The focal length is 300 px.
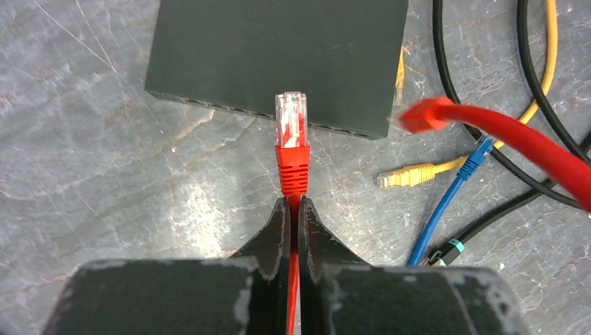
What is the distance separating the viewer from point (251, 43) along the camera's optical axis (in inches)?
7.50

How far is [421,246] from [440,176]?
57mm

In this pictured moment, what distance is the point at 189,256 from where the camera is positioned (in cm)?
20.9

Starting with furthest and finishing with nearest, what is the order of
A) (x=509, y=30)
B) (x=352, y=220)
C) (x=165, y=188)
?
(x=509, y=30)
(x=352, y=220)
(x=165, y=188)

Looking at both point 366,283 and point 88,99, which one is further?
point 88,99

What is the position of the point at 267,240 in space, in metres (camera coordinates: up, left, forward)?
(-0.022, 0.010, 0.092)

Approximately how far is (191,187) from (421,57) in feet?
0.66

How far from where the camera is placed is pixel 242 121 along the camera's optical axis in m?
0.21

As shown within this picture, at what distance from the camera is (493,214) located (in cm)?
24.3

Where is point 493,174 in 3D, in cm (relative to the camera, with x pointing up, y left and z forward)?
(-0.5, -15.9, 24.7)

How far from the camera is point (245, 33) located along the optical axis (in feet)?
0.62

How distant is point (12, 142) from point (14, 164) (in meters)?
0.01

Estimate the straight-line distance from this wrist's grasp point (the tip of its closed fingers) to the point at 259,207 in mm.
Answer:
73

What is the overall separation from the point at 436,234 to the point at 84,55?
0.28m

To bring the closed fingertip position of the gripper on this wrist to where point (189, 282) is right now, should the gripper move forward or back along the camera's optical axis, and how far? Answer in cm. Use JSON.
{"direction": "back", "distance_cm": 11.7}

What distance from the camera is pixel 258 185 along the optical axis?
0.22 metres

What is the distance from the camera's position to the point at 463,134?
24.3 cm

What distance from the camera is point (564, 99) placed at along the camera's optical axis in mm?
258

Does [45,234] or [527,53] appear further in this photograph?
[527,53]

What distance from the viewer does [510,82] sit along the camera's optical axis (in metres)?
0.25

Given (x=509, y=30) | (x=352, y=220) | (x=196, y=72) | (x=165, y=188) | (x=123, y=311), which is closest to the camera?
(x=123, y=311)

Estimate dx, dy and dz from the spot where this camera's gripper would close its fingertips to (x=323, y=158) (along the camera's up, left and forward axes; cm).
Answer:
(2.6, -1.9, 7.5)

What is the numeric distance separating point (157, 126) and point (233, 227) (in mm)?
87

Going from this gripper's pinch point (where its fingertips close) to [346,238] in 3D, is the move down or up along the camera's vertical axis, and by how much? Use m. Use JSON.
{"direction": "down", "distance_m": 0.034}

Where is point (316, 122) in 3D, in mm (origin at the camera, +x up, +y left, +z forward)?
(30, -10, 198)

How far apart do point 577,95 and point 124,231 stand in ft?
1.25
